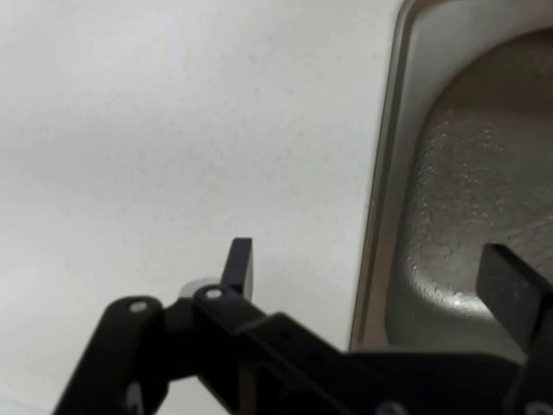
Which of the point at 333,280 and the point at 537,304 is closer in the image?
the point at 537,304

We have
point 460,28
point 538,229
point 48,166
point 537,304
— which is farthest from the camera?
point 538,229

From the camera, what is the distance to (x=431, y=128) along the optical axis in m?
0.477

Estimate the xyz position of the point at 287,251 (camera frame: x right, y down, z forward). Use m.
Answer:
(0.010, 0.040, 0.382)

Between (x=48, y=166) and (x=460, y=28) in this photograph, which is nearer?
(x=460, y=28)

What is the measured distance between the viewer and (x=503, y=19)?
27.5 cm

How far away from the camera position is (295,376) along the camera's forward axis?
0.262 ft

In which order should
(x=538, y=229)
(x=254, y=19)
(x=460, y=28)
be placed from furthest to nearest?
(x=538, y=229), (x=254, y=19), (x=460, y=28)

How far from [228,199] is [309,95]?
4.63 inches

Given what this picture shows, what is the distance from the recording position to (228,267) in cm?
13.4

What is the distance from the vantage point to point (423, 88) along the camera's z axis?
30.5cm

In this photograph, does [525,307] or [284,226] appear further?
[284,226]

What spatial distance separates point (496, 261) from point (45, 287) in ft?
1.621

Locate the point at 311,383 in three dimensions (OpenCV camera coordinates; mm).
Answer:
(6, 32, 77)

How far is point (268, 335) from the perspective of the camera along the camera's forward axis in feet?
0.298

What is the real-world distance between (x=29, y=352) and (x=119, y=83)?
15.20 inches

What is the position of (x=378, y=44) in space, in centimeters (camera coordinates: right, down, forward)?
(7.3, -11.5, 29.8)

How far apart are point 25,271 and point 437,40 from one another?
1.594 ft

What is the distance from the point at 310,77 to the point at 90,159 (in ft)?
0.744

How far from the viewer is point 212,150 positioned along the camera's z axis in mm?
366

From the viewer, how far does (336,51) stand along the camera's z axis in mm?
308

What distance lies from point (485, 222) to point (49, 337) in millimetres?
547

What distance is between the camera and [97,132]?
0.393 metres
